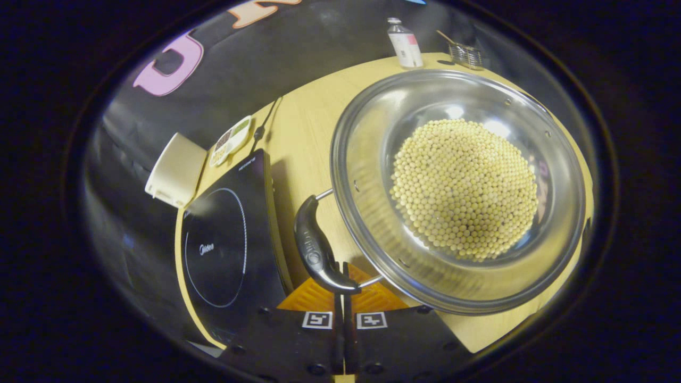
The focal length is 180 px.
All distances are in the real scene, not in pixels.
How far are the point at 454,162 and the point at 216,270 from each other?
0.33m

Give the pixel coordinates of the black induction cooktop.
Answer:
[223, 245]

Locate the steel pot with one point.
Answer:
(372, 234)

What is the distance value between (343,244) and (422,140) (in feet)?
0.56

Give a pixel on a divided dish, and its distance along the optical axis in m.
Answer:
[231,139], 0.391 m

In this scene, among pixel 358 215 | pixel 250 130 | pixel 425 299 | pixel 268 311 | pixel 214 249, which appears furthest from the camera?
pixel 250 130

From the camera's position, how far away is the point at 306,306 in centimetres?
7.8

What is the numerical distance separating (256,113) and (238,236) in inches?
18.82

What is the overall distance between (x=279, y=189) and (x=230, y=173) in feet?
0.29

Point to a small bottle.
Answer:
(405, 44)

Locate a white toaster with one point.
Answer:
(175,169)

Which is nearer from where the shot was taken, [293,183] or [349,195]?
[349,195]

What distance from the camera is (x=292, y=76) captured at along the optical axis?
0.38 metres

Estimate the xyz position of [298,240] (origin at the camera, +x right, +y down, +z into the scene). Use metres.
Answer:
(-0.029, 0.035, 0.112)

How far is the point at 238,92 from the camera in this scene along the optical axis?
14.06 inches

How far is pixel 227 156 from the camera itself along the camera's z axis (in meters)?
0.38

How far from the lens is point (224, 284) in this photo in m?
0.15

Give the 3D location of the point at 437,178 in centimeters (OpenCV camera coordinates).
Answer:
(10.6, -2.1, 16.8)

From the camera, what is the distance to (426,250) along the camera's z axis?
14.4 centimetres

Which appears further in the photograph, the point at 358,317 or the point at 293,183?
the point at 293,183

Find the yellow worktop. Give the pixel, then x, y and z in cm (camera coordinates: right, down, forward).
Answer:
(303, 139), at (-6.7, -11.4, 28.3)

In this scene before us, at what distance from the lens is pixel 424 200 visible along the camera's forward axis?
165mm

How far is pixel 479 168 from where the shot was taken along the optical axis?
0.15 meters
